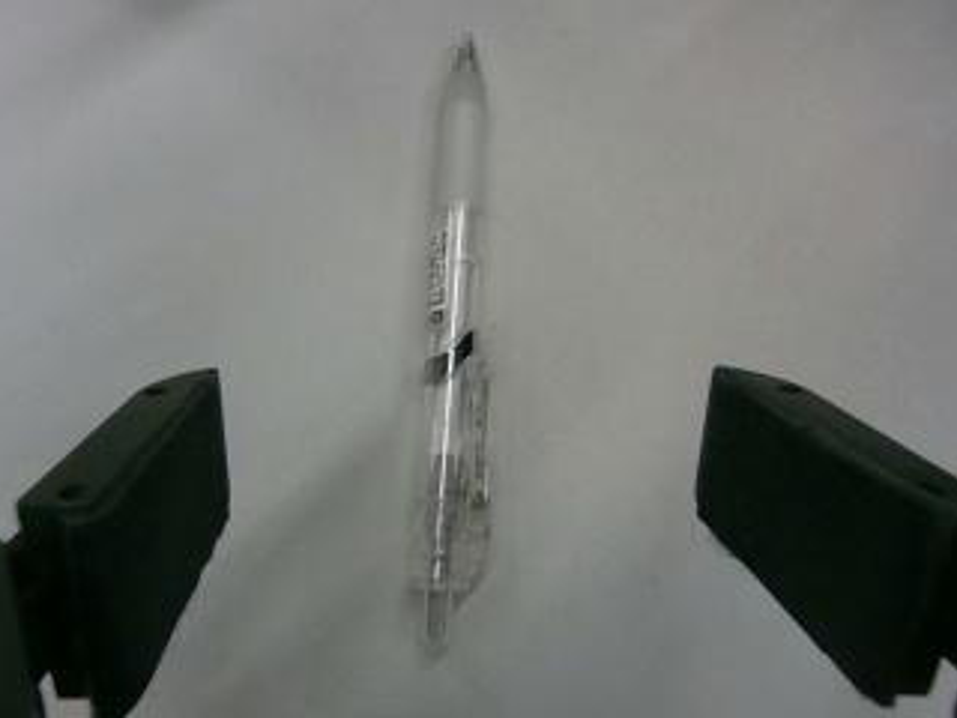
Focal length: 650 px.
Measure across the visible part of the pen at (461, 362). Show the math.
True span ≈ 14.6 cm
Edges: (446, 639), (478, 57)
Span in the image = √((478 − 446)² + (639 − 57)²) = 583 px
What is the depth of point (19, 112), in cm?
16.1
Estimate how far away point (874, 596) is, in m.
0.07
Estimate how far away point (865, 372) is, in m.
0.16
